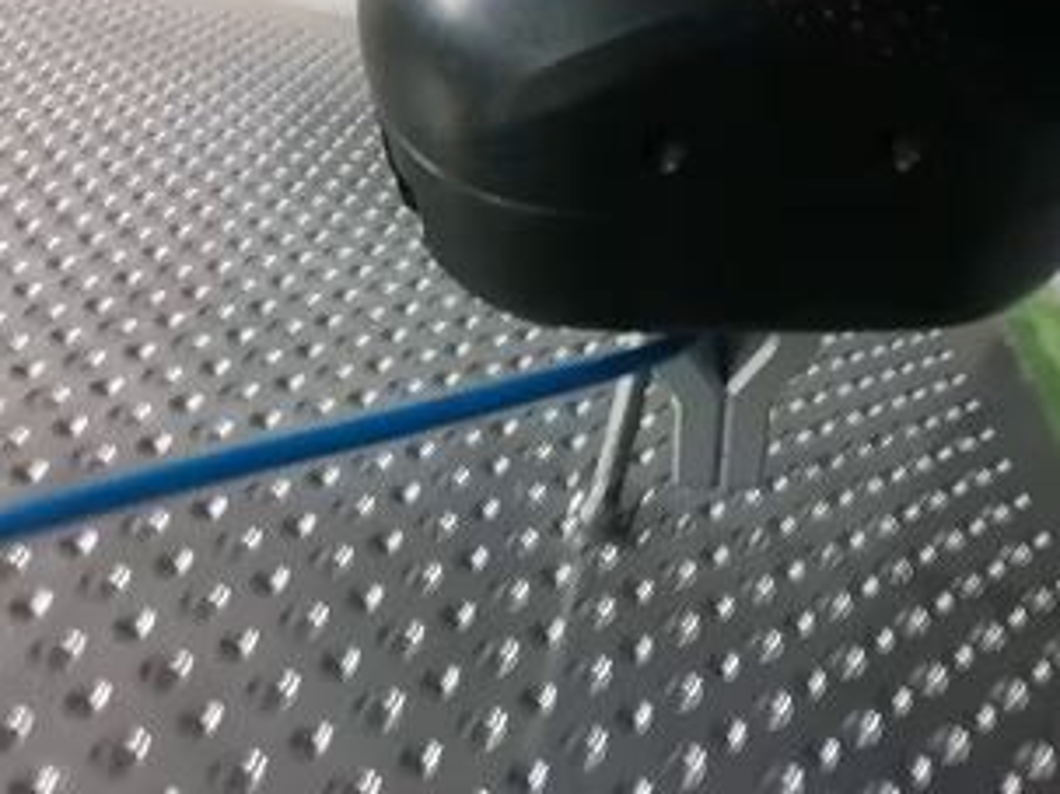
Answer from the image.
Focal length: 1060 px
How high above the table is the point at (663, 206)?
13.3 centimeters
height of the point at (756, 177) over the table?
13.7 centimeters
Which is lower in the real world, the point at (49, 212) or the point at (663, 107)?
The point at (49, 212)
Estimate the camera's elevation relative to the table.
15.9 centimeters
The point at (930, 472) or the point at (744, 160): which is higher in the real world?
The point at (744, 160)
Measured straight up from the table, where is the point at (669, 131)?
13.9 centimeters
